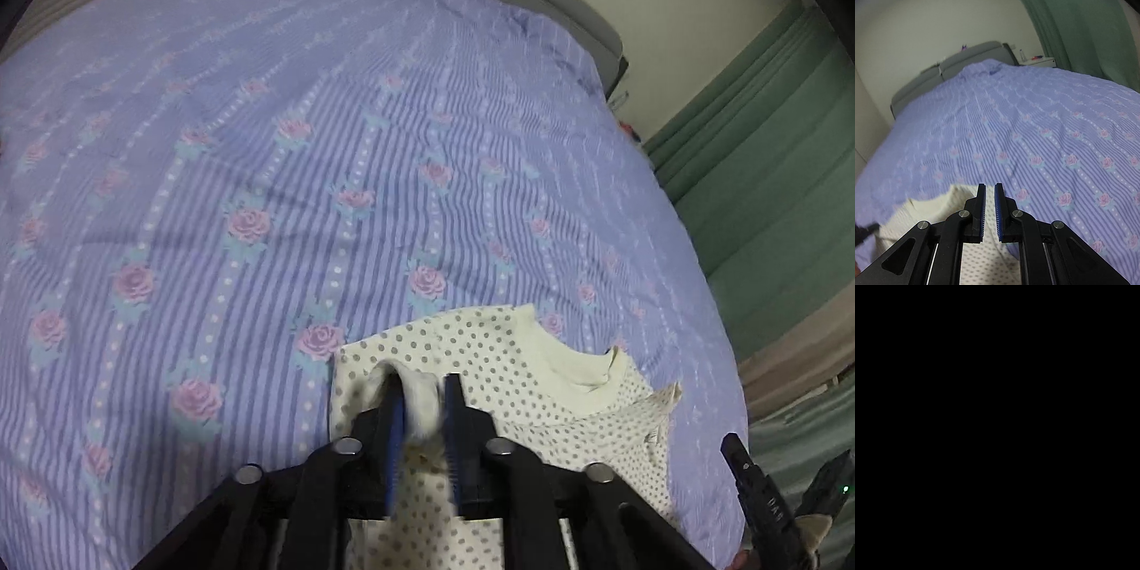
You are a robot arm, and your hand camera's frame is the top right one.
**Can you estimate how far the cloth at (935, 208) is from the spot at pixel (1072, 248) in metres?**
Approximately 0.249 metres

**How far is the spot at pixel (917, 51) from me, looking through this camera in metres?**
Approximately 1.396 metres

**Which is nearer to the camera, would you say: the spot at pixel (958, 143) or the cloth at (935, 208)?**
The cloth at (935, 208)

